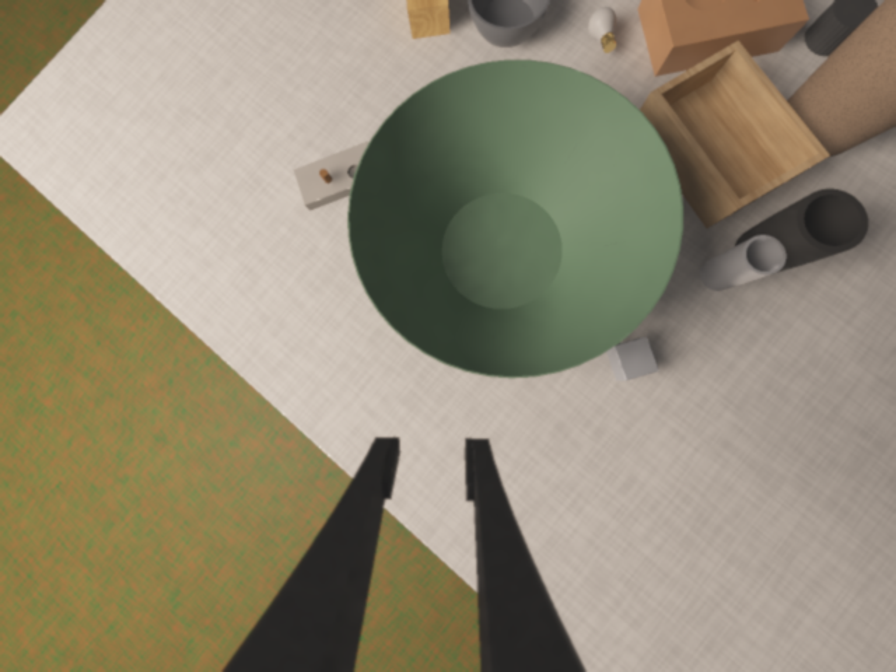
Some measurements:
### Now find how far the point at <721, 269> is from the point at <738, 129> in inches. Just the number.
5.8

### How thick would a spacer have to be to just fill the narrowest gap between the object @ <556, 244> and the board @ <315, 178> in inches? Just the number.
2.3

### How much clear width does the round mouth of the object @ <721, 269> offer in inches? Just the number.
1.0

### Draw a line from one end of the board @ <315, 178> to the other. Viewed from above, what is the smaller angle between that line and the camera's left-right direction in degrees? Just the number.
20

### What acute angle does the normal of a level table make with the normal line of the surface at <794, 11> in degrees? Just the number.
0

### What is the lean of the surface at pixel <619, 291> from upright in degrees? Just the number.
36

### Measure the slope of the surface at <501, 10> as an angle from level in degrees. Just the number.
0

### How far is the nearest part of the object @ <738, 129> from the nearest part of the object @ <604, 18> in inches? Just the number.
2.7

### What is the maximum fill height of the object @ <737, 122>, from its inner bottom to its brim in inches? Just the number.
1.3

